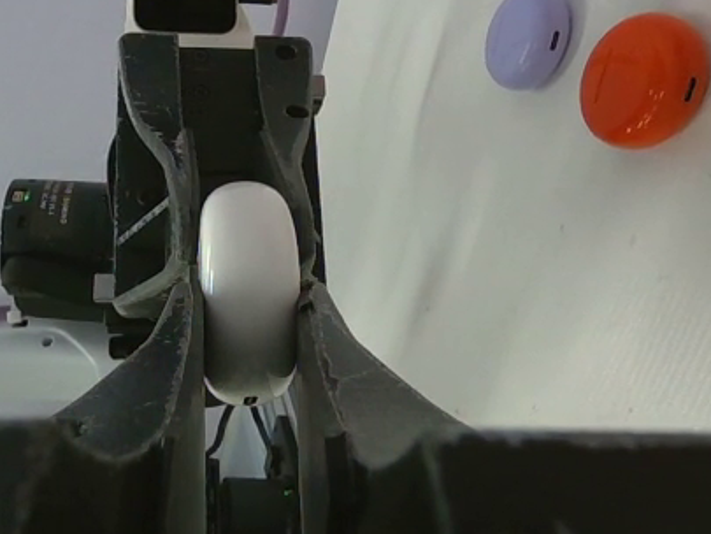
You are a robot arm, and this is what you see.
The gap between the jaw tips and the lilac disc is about 22 centimetres.
